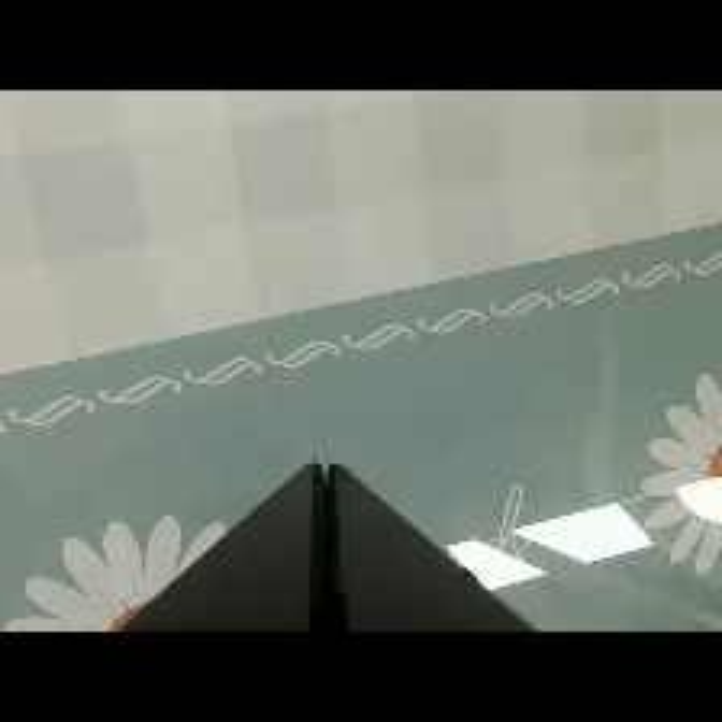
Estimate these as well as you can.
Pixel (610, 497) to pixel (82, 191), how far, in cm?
Roughly 28.8 centimeters.

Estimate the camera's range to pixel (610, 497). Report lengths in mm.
Approximately 393 millimeters.

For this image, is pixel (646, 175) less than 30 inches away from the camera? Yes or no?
Yes

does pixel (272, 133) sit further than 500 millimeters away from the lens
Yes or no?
No

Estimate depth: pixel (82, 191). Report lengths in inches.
11.5 inches, roughly.

